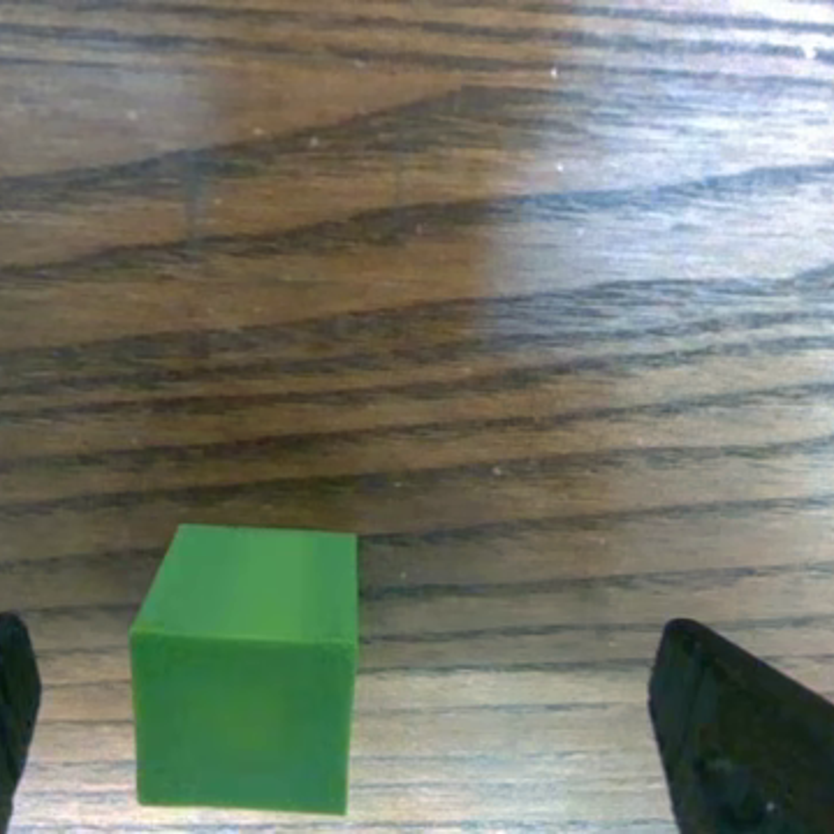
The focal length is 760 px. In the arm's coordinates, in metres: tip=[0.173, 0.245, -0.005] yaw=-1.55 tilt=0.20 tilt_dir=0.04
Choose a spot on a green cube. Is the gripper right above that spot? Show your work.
Green cube: pixel (244, 668)
Spot straight below the gripper: (348, 657)
Gap right in the image ≈ -0.012 m
Gap up in the image ≈ 0.007 m
Image right, in the arm's axes = (cos(yaw), sin(yaw)) = (cos(-1.55), sin(-1.55)) = (0.021, -1.000)
Image up, in the arm's axes = (-sin(yaw), cos(yaw)) = (1.000, 0.021)
Move = gap right * image right + gap up * image up = -0.012 * (0.021, -1.000) + 0.007 * (1.000, 0.021) = (0.007, 0.012) m
Target = tip + move = (0.173, 0.245) + (0.007, 0.012) = (0.180, 0.257) m
Distance to move = sqrt(0.007^2 + 0.012^2) = 0.014 m
Lined up (within 0.02 m)? 0.014 < 0.02, so yes
